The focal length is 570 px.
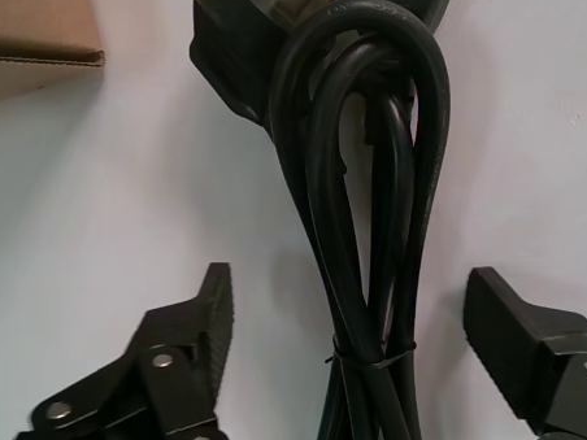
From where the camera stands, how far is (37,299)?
0.225m

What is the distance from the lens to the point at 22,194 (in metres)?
0.217

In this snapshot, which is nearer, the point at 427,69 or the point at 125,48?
the point at 427,69

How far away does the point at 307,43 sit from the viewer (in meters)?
0.123

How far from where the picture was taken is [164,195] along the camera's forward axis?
0.643 ft

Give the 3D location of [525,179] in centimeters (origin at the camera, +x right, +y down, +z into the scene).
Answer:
(6.4, -1.1, 15.4)

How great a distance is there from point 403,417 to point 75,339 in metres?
0.140

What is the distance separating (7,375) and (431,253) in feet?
0.616

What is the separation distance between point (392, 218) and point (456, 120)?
1.56 inches

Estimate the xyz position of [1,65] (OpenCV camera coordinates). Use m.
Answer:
(-0.081, -0.043, 0.164)

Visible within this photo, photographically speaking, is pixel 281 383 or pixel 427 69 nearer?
pixel 427 69

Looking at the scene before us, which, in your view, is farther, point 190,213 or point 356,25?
point 190,213

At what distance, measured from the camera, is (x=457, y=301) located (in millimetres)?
166

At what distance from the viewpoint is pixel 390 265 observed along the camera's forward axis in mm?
141

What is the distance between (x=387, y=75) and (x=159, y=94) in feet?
0.288

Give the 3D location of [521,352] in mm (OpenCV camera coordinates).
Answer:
(51, 30, 123)

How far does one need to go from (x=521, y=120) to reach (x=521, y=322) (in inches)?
2.27

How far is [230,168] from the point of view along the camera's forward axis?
18.5 centimetres

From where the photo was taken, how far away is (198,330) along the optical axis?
0.420 feet

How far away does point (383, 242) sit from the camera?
0.140m

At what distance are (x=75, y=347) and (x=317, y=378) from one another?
0.099 meters
